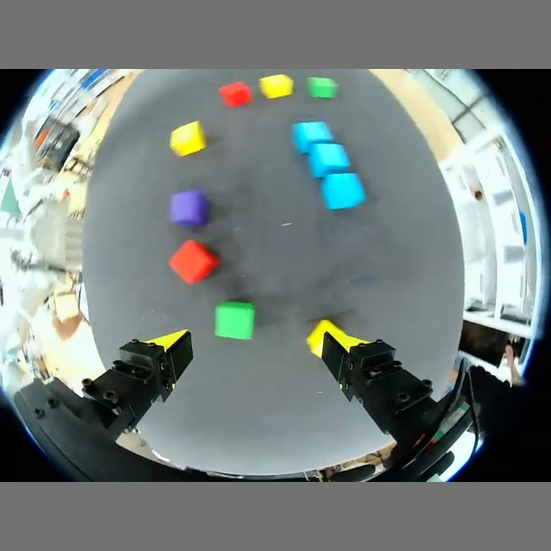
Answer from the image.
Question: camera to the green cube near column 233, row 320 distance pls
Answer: 15.5 centimeters

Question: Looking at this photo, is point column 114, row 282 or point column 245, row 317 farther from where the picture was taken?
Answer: point column 114, row 282

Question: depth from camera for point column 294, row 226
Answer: 18.3 centimeters

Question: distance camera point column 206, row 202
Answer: 18.4 centimeters

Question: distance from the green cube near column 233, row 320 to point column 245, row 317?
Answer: 1.1 centimeters

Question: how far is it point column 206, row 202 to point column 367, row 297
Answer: 20.7 centimeters

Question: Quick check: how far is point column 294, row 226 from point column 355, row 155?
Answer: 13.4 centimeters

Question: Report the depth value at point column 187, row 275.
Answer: 15.9 centimeters

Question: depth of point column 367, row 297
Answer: 17.8 centimeters

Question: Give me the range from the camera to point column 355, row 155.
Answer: 17.8 centimeters

